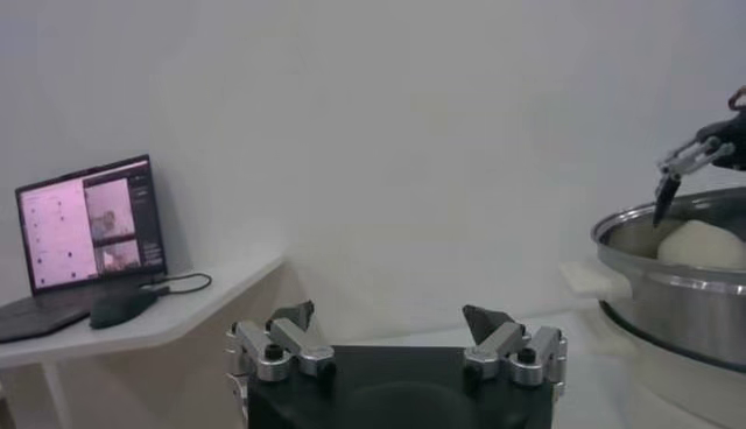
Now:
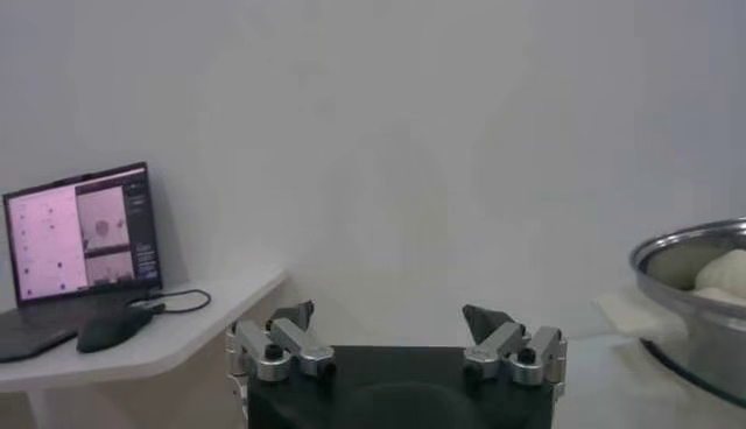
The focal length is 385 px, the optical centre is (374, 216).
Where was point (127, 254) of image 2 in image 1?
[133, 243]
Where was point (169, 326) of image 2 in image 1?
[174, 305]
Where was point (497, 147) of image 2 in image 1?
[481, 133]
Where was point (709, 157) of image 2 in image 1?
[682, 139]
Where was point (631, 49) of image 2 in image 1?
[607, 36]
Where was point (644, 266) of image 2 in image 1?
[605, 239]
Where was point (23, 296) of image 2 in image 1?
[37, 285]
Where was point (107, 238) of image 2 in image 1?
[114, 228]
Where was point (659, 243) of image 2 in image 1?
[620, 217]
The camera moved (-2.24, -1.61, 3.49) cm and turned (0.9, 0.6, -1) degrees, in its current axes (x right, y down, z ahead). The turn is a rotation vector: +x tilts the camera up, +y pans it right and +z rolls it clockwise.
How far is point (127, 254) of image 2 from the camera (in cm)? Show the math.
In image 1: (133, 243)
Lens distortion: small
Without the rotation = (133, 243) rotated by (-0.9, -0.6, 1) degrees = (127, 245)
Disparity in y = 245 - 254 = -9 px, too small to triangulate
Depth by eye ≈ 74.5 cm
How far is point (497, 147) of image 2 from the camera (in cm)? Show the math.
In image 1: (481, 133)
Lens distortion: small
Without the rotation = (481, 133) rotated by (-0.9, -0.6, 1) degrees = (478, 141)
Disparity in x = 478 - 497 = -19 px
Pixels from centre = 478 - 374 = 104 px
Depth = (focal length * move right - pixels from centre * move ahead) / disparity = (385 * (-2.24) - 104 * 3.49) / (-19) = (-862.4 - 362.96) / (-19) = -1225.36 / (-19) = 64.5 cm
